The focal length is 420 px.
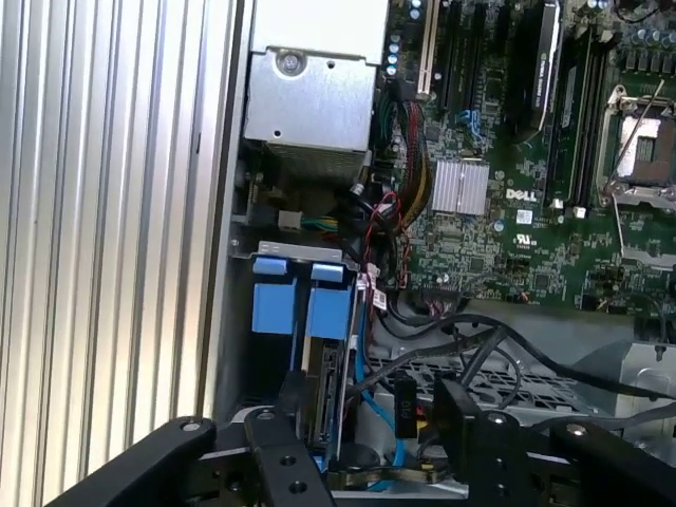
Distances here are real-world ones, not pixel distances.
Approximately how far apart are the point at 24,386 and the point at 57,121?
0.237 m

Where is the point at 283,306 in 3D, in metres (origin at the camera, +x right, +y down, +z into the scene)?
(-0.028, 0.025, 0.222)

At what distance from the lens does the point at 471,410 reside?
0.125m

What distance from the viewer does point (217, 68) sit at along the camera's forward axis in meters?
0.368

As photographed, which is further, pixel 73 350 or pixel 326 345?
pixel 73 350

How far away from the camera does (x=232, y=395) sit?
0.271m

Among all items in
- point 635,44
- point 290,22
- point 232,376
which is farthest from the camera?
point 635,44

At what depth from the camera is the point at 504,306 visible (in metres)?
0.371

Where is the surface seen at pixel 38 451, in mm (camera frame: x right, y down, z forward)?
(-269, 174, 373)

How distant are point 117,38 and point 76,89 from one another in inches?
2.26

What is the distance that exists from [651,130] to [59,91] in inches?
20.19

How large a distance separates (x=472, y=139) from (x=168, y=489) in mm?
337

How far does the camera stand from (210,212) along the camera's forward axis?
372mm

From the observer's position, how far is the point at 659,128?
353mm

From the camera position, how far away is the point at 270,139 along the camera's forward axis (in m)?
0.210

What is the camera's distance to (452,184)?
34.7 centimetres

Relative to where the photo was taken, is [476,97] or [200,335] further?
[200,335]

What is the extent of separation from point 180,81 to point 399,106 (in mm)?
205

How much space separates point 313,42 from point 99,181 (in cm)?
25.8

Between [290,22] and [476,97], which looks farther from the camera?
[476,97]

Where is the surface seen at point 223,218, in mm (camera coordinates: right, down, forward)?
(-56, -20, 207)

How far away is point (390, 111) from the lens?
0.322m

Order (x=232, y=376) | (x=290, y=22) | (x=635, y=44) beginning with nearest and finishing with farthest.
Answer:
1. (x=290, y=22)
2. (x=232, y=376)
3. (x=635, y=44)
